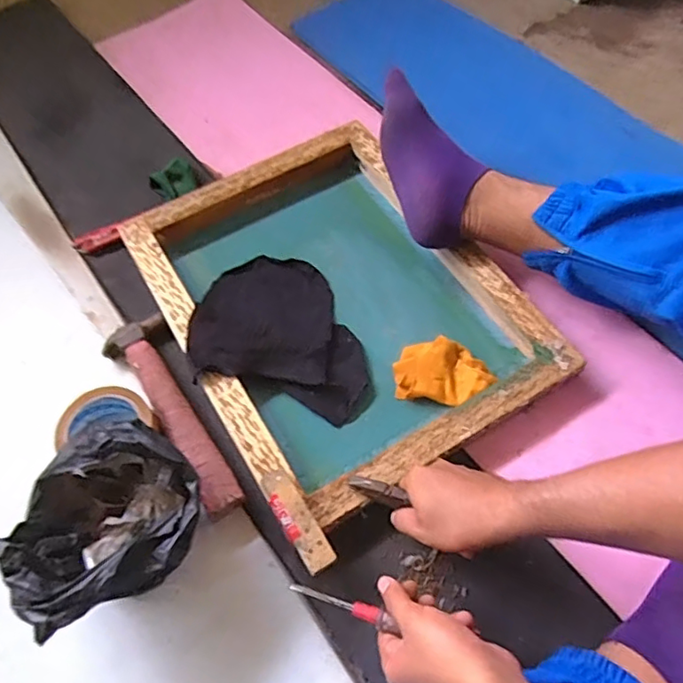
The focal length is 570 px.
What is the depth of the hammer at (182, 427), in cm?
64.9
